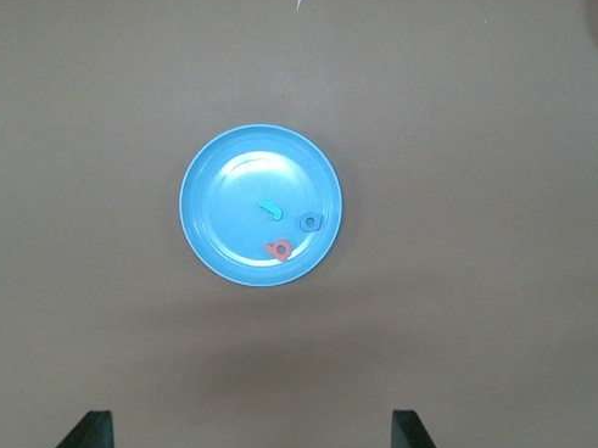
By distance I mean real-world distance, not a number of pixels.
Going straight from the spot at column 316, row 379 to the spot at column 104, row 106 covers 442 millimeters.
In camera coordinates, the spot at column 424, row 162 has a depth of 601 millimeters.
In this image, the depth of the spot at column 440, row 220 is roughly 608 millimeters.
